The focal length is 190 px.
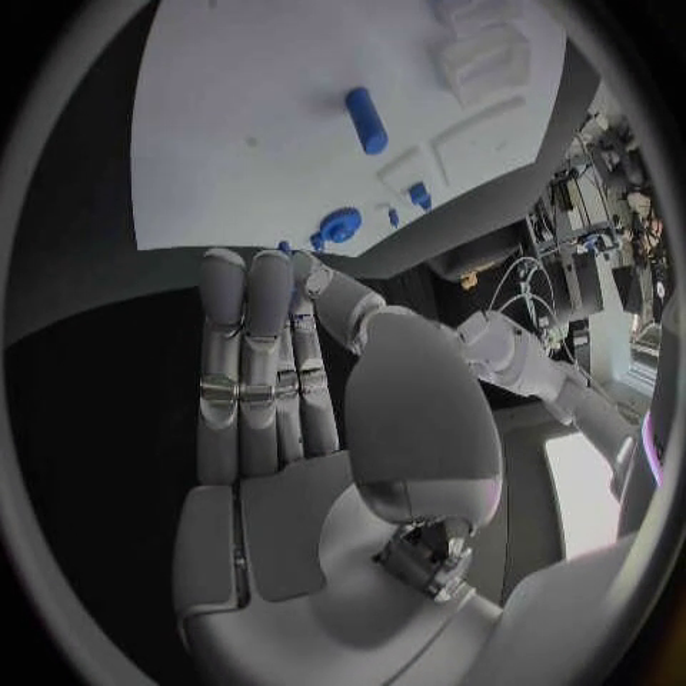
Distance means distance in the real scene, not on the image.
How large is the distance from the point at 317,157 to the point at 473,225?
49.0 cm

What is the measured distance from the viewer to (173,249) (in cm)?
16.1

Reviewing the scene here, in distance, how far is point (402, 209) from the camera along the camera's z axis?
262 mm

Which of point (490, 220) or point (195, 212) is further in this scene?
point (490, 220)

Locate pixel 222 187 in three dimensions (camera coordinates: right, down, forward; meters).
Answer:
(-0.098, -0.104, 0.124)

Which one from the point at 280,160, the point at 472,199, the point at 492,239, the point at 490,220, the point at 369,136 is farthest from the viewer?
the point at 492,239

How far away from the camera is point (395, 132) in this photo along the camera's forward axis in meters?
0.125

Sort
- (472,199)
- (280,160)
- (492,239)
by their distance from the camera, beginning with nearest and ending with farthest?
(280,160), (472,199), (492,239)

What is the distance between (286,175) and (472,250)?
1.419 metres

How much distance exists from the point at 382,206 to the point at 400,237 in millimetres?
179

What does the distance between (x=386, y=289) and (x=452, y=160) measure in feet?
4.062

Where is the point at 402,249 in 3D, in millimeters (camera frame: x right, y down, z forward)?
(179, -203, 485)

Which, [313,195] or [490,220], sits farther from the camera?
[490,220]

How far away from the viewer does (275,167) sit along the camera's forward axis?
13.1 cm

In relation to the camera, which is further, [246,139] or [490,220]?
[490,220]

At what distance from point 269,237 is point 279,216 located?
0.132 feet

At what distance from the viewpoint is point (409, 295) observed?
173.9 centimetres

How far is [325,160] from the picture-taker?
0.467 ft

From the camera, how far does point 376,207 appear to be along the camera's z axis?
0.799 ft

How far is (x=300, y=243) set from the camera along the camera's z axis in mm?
276

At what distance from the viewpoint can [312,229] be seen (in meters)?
0.249

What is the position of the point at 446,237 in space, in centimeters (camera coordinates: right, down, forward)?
(31.8, -24.1, 47.2)

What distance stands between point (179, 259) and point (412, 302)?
186.7 cm
